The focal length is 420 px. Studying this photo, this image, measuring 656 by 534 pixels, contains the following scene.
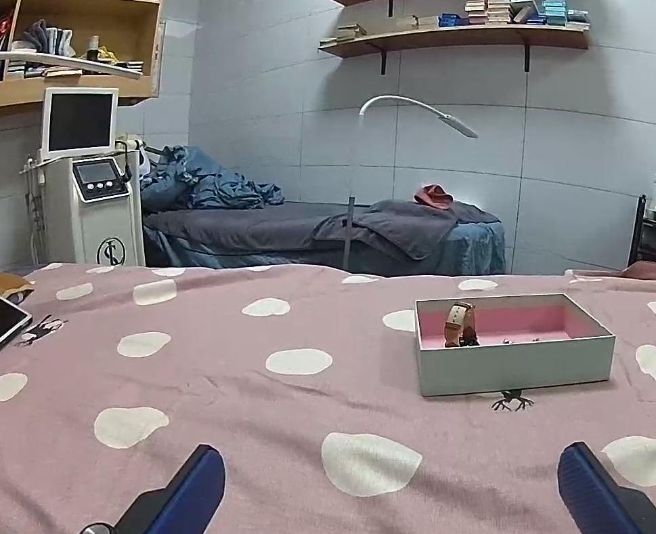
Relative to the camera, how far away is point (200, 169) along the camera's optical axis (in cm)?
204.7

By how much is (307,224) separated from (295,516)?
1.131 metres

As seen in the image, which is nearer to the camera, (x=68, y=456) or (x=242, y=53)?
(x=68, y=456)

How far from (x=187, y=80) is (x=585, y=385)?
319.9 centimetres

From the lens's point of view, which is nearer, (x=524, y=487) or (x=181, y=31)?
(x=524, y=487)

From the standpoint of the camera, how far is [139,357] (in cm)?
43.7

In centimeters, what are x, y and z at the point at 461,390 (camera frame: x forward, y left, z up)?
(36.2, -12.4, -11.4)

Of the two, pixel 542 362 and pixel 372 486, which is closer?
pixel 372 486

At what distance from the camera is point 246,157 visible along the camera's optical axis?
2528 millimetres

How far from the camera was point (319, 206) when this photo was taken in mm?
1959

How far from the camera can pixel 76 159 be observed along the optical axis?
1365 mm

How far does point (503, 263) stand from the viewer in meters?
1.378

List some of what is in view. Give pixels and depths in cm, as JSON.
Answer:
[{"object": "shallow grey box", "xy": [516, 374], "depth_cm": 35.1}, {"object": "watch", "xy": [460, 326], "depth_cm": 42.3}]

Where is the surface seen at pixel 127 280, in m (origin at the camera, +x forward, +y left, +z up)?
(0.730, 0.383, -0.013)

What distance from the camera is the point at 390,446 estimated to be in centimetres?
26.9

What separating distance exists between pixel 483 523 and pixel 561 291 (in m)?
0.497

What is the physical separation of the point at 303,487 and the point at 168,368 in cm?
23.5

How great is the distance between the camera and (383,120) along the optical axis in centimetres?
188.4
